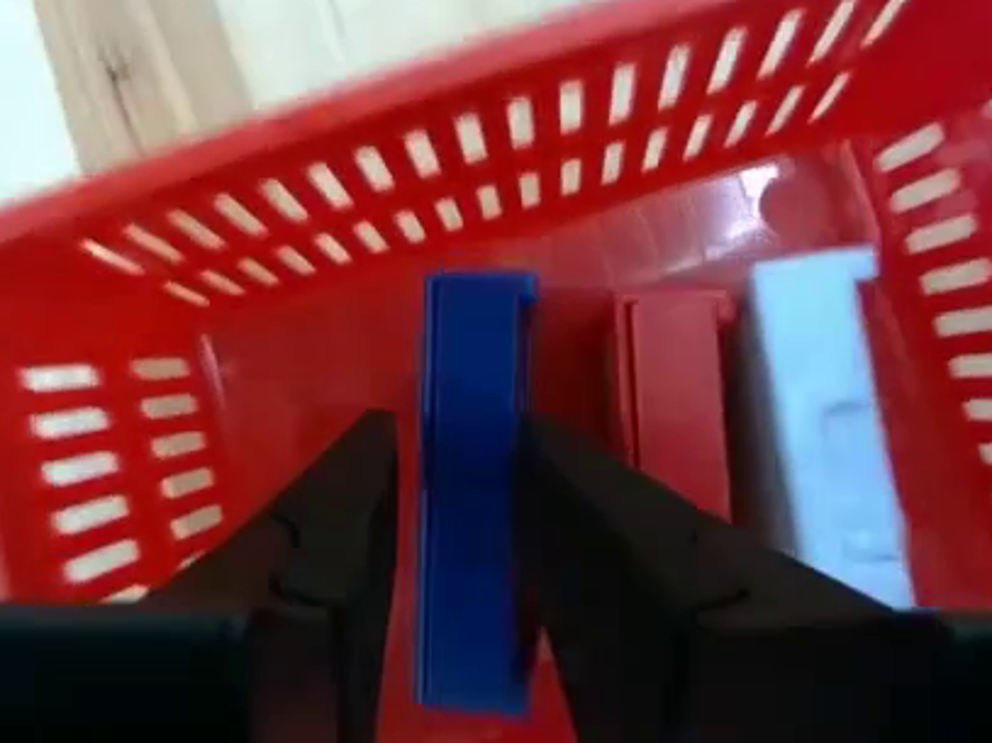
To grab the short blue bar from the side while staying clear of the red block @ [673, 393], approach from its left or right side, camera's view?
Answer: left
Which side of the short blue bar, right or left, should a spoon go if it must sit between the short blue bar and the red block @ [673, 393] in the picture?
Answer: right
